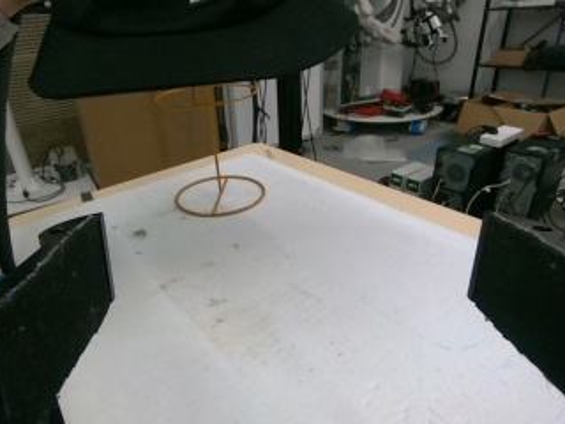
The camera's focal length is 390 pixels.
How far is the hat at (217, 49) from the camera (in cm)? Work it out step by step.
True span: about 24.6 cm
Endpoints: (39, 49), (338, 49)
Span in pixels = 338 - 39 = 299 px
Distance = focal length * true span / span in pixels = 390 * 24.6 / 299 = 32.1 cm
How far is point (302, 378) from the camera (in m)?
0.339
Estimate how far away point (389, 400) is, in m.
0.314
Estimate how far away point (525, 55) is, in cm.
291.2
